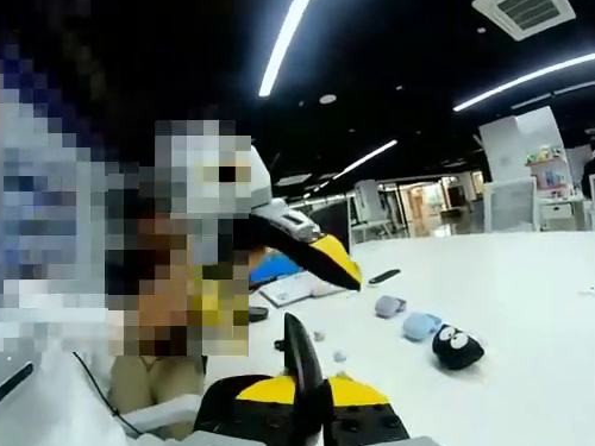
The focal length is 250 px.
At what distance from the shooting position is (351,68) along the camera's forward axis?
7.992 feet

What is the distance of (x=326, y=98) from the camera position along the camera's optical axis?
301.1 cm

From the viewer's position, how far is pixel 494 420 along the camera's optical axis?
0.11 m

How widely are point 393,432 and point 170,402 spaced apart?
50.0cm

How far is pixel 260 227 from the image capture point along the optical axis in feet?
0.70

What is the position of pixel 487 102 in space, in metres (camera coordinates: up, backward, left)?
(2.211, -3.014, -3.102)

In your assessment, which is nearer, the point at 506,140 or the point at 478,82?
the point at 478,82

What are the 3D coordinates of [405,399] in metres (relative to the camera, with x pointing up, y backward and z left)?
(-0.175, -0.190, -0.107)

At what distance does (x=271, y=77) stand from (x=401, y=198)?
3650mm

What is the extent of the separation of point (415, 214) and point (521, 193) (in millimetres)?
3863

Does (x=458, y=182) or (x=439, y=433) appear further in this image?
(x=458, y=182)

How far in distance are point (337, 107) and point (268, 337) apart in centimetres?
344.1

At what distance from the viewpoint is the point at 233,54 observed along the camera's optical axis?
6.523 ft

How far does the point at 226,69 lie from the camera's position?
7.155 ft

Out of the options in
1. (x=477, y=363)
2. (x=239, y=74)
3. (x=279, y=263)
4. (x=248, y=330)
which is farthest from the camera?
(x=239, y=74)

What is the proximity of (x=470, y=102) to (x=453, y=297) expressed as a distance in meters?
4.08

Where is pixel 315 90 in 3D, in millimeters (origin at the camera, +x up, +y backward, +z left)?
(1659, -2828, -196)

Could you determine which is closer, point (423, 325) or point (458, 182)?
point (423, 325)

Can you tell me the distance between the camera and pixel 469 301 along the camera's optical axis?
0.36 meters

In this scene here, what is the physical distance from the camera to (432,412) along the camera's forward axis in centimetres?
15.6

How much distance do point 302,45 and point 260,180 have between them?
2.48 meters

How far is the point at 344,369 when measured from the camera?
0.28m

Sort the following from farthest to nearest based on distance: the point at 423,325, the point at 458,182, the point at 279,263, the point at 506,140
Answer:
the point at 458,182
the point at 506,140
the point at 279,263
the point at 423,325
